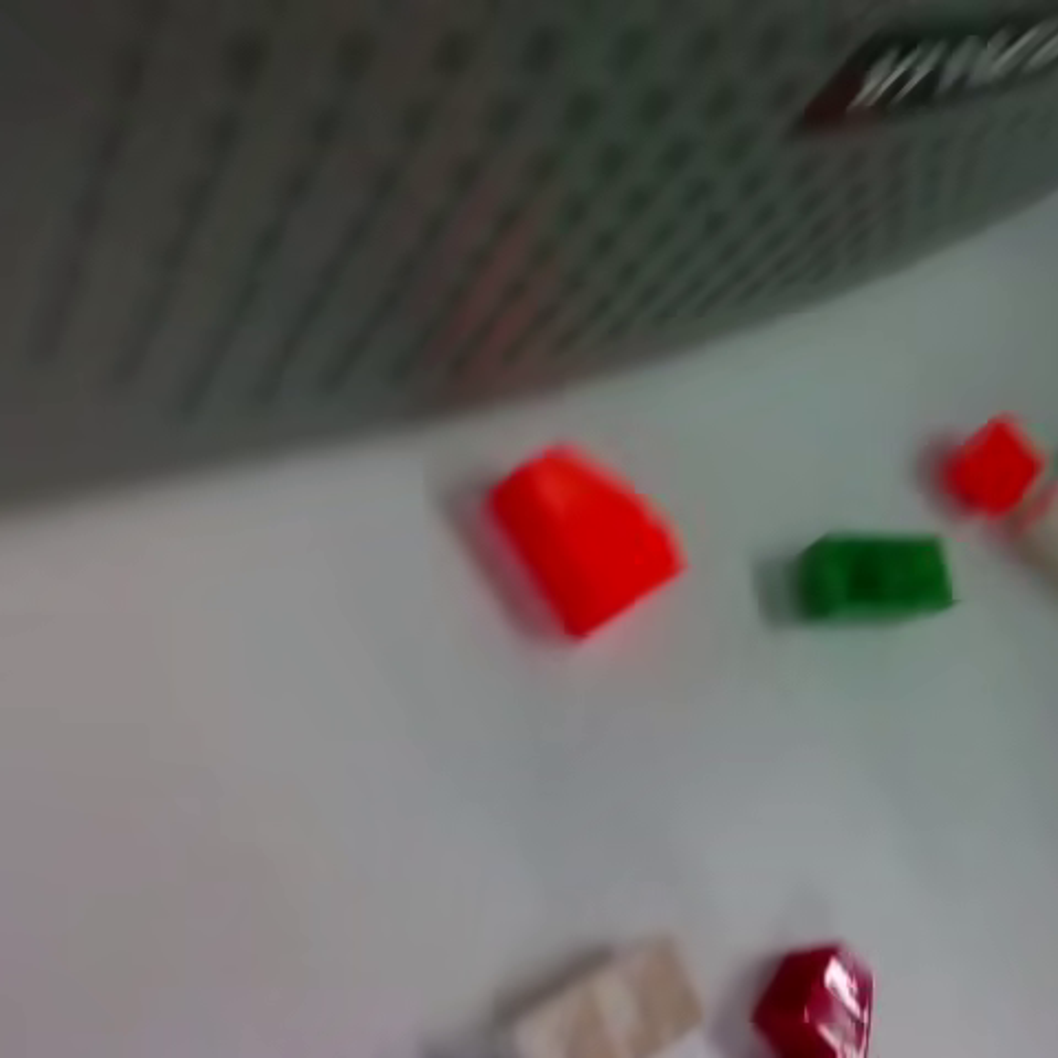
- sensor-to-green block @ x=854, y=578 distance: 11 inches
